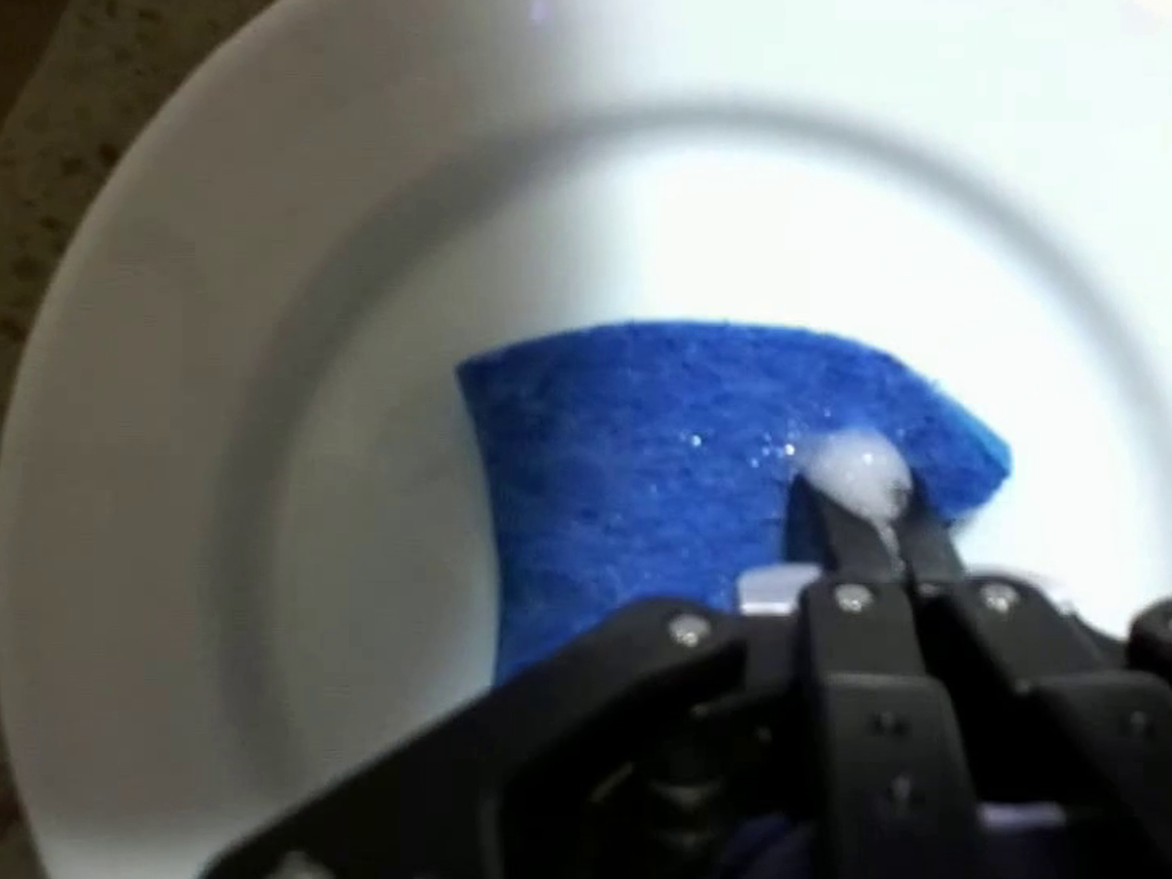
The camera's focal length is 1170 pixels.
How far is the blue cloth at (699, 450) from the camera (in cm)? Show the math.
Physical size ≈ 6.9 cm
Edges: (493, 518), (925, 377)
Size in the image = sqrt((925 - 493)^2 + (518 - 377)^2) = 454 px
Depth = focal length * physical size / size in the image = 1170 * 6.9 / 454 = 17.8 cm
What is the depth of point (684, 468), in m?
0.17
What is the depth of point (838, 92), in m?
0.17
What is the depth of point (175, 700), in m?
0.18
